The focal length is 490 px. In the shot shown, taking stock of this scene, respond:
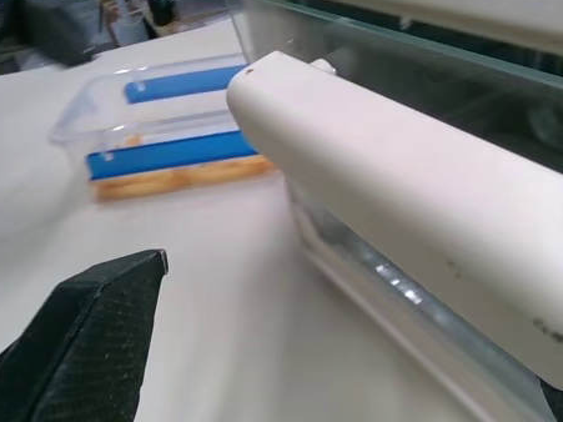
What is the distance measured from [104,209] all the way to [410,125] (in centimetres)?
34.6

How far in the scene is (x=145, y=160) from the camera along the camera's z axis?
379mm

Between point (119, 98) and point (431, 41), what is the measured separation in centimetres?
40.1

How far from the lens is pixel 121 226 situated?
0.381 meters

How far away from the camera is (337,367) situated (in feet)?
0.786

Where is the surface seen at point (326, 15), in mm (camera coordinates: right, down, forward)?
(14, -63, 158)

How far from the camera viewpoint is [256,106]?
0.141 meters

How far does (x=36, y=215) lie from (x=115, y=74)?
148 mm

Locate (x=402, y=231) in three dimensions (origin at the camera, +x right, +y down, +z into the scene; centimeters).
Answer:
(2.3, 0.4, 9.2)

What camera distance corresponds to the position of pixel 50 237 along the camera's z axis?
1.263 feet

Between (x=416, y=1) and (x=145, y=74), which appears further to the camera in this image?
(x=145, y=74)

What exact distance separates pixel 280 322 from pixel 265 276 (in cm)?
4.0

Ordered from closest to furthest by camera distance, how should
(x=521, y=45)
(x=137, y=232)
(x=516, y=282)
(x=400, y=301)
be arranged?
(x=516, y=282) → (x=521, y=45) → (x=400, y=301) → (x=137, y=232)

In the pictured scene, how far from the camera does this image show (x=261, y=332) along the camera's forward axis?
0.880 ft

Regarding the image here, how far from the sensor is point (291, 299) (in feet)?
0.929

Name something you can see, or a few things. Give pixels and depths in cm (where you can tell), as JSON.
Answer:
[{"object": "handle", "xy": [422, 216], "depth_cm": 8.6}, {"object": "container", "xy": [175, 122]}]

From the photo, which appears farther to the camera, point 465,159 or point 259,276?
point 259,276

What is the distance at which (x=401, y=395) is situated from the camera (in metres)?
0.220
